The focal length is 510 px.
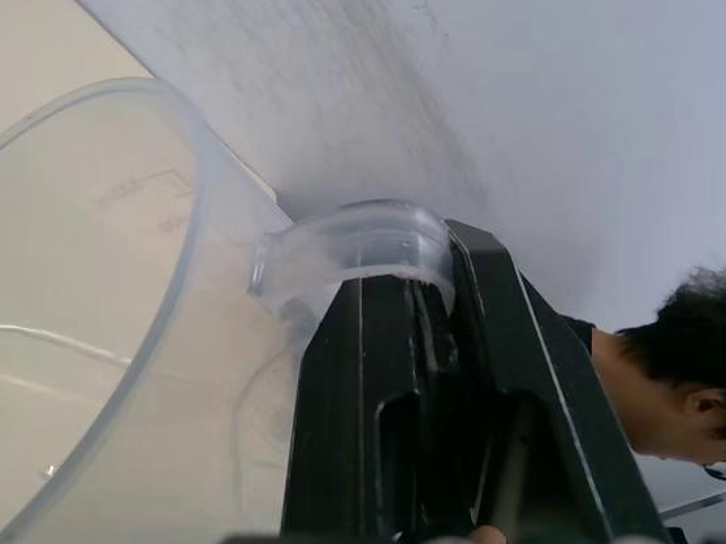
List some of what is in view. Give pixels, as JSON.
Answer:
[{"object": "cup", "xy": [93, 344]}]

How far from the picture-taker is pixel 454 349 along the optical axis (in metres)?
0.066

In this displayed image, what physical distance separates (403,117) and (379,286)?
63.7 centimetres

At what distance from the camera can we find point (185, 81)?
574mm

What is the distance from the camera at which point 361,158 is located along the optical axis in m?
0.702

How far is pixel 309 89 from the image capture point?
61.3 centimetres

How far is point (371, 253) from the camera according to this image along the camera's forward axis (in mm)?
73

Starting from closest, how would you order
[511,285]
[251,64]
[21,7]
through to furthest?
[511,285] → [21,7] → [251,64]

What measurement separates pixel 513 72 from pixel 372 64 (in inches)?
7.46

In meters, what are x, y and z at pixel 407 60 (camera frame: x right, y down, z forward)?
(0.055, -0.257, 0.612)

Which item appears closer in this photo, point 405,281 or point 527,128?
point 405,281

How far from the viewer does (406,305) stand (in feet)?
0.218

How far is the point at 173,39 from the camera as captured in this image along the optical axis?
539 mm

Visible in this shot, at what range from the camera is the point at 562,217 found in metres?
0.863

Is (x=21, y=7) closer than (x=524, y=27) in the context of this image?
Yes

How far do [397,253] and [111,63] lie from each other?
546 millimetres

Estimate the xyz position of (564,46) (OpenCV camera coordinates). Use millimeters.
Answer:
(258, -289, 639)
